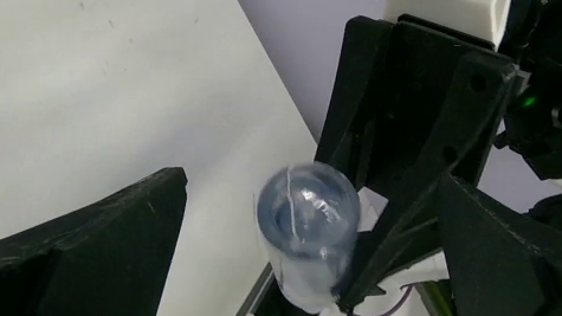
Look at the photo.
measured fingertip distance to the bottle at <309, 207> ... 1cm
